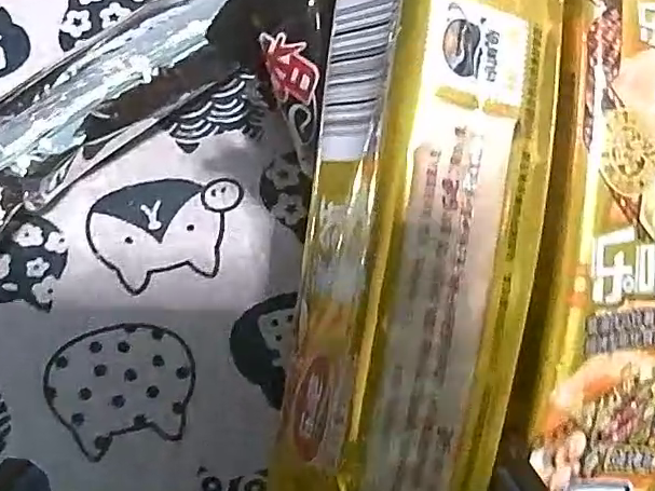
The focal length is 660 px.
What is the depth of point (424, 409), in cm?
10.4
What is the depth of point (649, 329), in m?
0.11
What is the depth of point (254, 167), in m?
0.21
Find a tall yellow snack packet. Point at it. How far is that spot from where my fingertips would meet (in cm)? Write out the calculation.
Where the fingertips would meet: at (262, 461), depth ≈ 13.1 cm
Tall yellow snack packet: at (426, 216), depth ≈ 10.0 cm
Forward = object depth − fingertip depth = 10.0 − 13.1 = -3.1 cm
Right of the fingertips ≈ 2.6 cm
Down from the fingertips ≈ -4.6 cm
Total distance = √(forward² + right² + down²) = √((-3.1)² + 2.6² + (-4.6)²) = 6.1 cm
